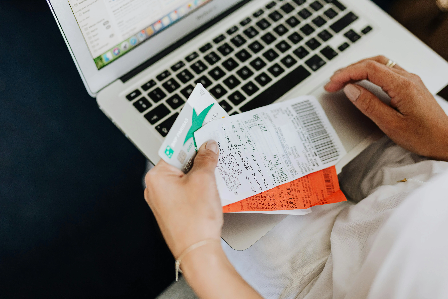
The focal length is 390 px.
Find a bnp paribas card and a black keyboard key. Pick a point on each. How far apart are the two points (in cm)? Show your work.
Bnp paribas card: pixel (187, 126), depth ≈ 34.0 cm
Black keyboard key: pixel (277, 88), depth ≈ 46.1 cm
Gap across the image ≈ 10.7 cm
Depth gap = 46.1 - 34.0 = 12.1 cm
Straight-line distance = sqrt(gap across the image^2 + depth gap^2) = sqrt(10.7^2 + 12.1^2) = 16.2 cm
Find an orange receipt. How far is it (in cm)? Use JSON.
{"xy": [294, 194], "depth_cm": 39.5}
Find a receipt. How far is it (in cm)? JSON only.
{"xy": [271, 147], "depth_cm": 39.5}
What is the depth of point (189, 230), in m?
0.31
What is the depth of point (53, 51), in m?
0.47
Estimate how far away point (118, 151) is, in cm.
61.9
